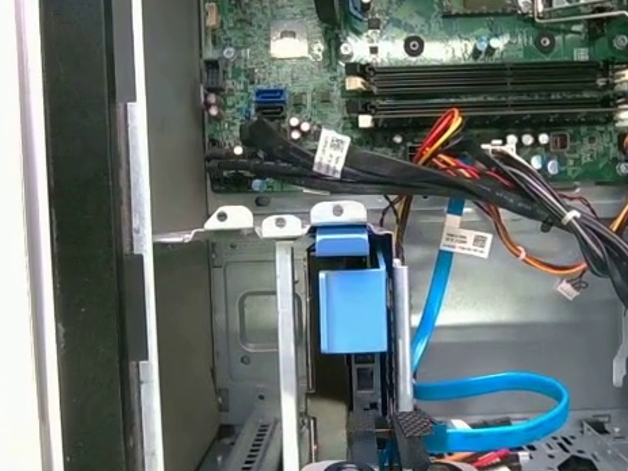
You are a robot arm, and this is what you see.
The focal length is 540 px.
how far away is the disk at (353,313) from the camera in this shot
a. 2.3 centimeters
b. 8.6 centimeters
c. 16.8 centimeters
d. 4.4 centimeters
c. 16.8 centimeters
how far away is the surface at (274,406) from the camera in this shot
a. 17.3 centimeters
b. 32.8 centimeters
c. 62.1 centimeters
b. 32.8 centimeters
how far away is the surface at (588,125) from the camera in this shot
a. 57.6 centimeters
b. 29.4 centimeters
b. 29.4 centimeters
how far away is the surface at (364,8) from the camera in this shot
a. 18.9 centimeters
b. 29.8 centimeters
b. 29.8 centimeters
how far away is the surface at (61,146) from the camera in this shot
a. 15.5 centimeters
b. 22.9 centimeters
a. 15.5 centimeters
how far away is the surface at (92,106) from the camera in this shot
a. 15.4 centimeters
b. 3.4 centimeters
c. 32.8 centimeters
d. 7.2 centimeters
a. 15.4 centimeters
